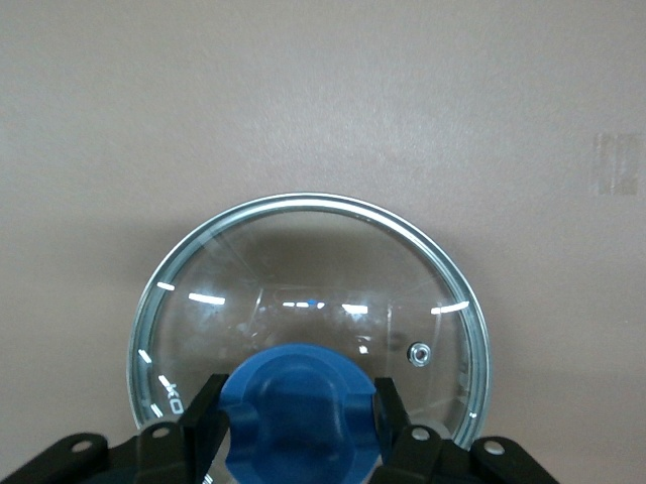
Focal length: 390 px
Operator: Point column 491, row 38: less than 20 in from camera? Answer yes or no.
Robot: Yes.
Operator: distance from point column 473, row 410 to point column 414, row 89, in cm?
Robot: 15.1 cm.
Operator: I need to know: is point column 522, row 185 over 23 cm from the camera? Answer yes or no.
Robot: No.
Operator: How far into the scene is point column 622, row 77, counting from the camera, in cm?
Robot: 17.3 cm.
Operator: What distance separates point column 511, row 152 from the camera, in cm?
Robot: 17.7 cm.
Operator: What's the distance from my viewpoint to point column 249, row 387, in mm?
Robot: 138 mm.
